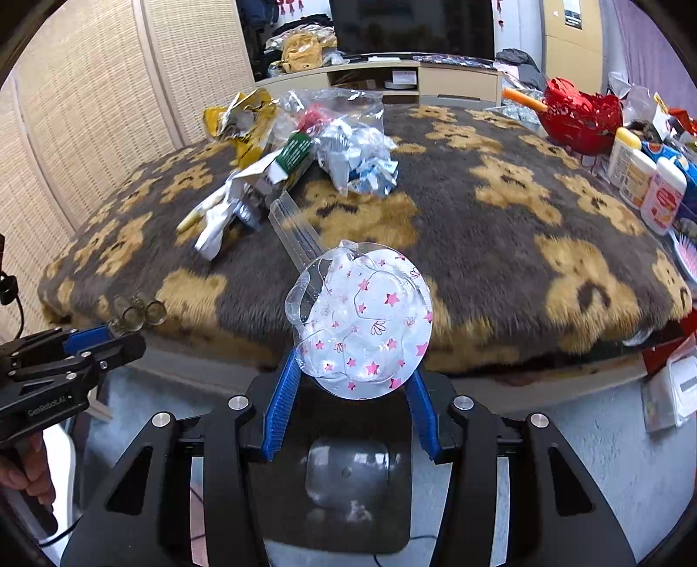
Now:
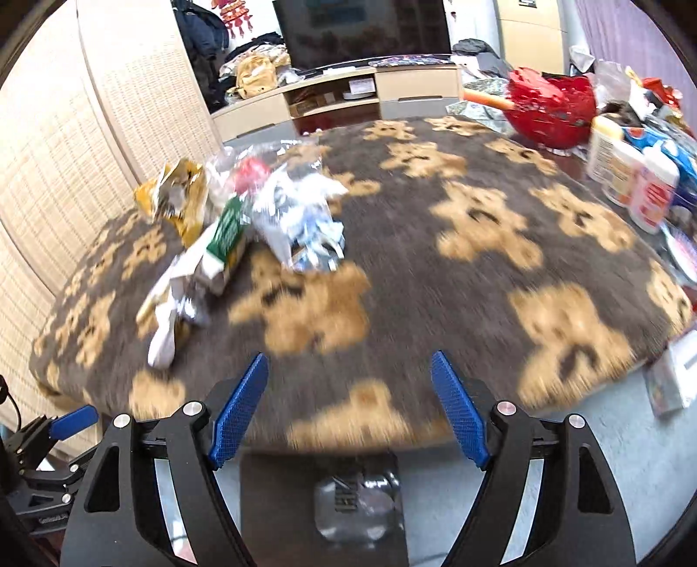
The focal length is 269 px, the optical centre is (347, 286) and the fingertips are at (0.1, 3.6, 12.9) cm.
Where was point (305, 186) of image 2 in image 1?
[364, 132]
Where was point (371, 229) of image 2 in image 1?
[418, 175]
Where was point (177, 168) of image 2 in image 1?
[252, 96]
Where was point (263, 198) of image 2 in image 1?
[329, 132]
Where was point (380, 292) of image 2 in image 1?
[427, 216]
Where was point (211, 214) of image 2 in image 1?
[273, 143]
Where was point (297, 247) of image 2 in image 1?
[354, 175]
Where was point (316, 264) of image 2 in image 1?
[372, 189]
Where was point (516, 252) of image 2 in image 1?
[540, 211]
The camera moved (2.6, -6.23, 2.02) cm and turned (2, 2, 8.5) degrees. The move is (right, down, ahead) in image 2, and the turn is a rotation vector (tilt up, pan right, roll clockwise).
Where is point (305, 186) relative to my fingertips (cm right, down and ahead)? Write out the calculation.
Same point in image 1: (364, 132)
Lens distortion: too large to triangulate
Estimated depth ≈ 26.6 cm
Right of the camera ≈ -4.4 cm
Down from the camera ≈ -10.5 cm
Offset = (right, down, depth) - fingertips = (-4.4, -10.5, 26.6) - (0.1, 3.6, 12.9) = (-4.5, -14.1, 13.7) cm
If I closed now, would that point be between the fingertips? no
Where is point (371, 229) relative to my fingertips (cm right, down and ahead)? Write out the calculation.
Same point in image 1: (418, 175)
Lens distortion: too large to triangulate
Estimated depth ≈ 24.0 cm
Right of the camera = (x - centre x) × depth / focal length = (371 - 347) × 24.0 / 269 = 2.1 cm
Down from the camera = (y - centre y) × depth / focal length = (229 - 286) × 24.0 / 269 = -5.1 cm
Offset = (right, down, depth) - fingertips = (2.1, -5.1, 24.0) - (0.1, 3.6, 12.9) = (2.0, -8.7, 11.1) cm
If I closed now, would that point be between the fingertips? no
